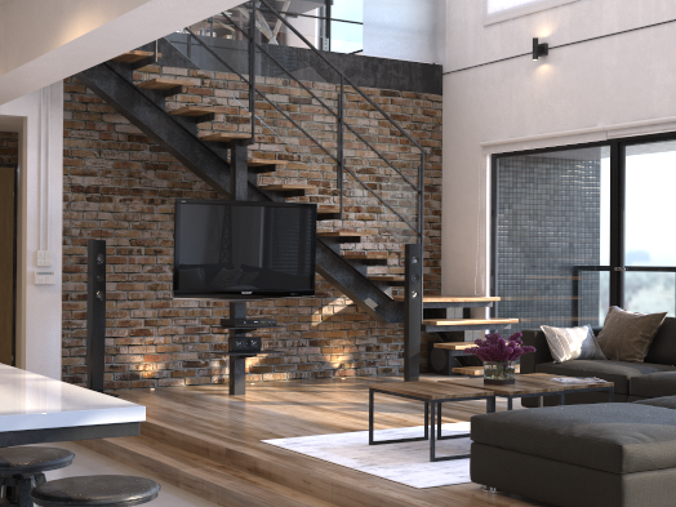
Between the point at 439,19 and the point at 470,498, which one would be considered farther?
the point at 439,19

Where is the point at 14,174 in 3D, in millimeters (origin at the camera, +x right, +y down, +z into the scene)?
(-2965, -723, 10682)

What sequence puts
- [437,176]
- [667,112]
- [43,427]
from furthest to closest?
1. [437,176]
2. [667,112]
3. [43,427]

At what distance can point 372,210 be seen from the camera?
9.43 m

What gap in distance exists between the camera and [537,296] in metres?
9.86

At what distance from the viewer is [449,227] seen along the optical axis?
10867 mm

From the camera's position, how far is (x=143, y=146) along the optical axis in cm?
945

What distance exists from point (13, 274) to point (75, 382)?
195 centimetres

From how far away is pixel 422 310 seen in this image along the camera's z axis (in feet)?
31.6

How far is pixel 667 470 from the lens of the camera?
4.58 meters

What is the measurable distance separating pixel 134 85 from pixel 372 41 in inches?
102

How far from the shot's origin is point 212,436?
688 cm

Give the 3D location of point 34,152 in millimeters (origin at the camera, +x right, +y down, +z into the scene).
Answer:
(-2353, -781, 9009)

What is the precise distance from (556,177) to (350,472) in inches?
184

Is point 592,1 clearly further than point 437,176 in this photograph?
No

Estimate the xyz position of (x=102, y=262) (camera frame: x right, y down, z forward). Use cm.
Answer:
(-180, 7, 887)

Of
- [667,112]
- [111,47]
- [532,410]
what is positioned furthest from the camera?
[667,112]

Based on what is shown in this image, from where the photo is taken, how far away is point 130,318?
940 centimetres

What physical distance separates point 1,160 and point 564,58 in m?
5.15

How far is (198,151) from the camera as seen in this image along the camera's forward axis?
9194 millimetres

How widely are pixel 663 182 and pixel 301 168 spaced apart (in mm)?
3229

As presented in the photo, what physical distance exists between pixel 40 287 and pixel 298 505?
4292 mm
